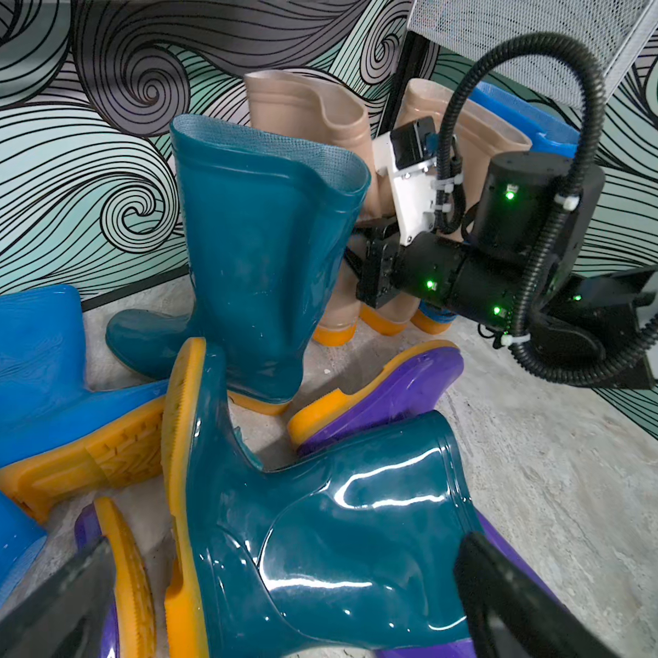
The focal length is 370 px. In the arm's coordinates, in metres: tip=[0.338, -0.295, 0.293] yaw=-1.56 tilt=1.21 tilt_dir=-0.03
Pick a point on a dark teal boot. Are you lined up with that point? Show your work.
Dark teal boot: at (335, 541)
Where the gripper would land if it went straight down: (251, 642)
Offset right in the picture ≈ 0.063 m
Offset up in the picture ≈ 0.060 m
Picture right, in the arm's axes = (cos(yaw), sin(yaw)) = (cos(-1.56), sin(-1.56)) = (0.011, -1.000)
Picture up, in the arm's axes = (-sin(yaw), cos(yaw)) = (1.000, 0.011)
Move = offset right × picture right + offset up × picture up = 0.063 × (0.011, -1.000) + 0.060 × (1.000, 0.011) = (0.061, -0.062) m
New position = tip + move = (0.338, -0.295) + (0.061, -0.062) = (0.399, -0.357) m
Length of the move = √(0.061² + (-0.062)²) = 0.087 m
Lined up (within 0.02 m)? 0.087 ≥ 0.02, so no
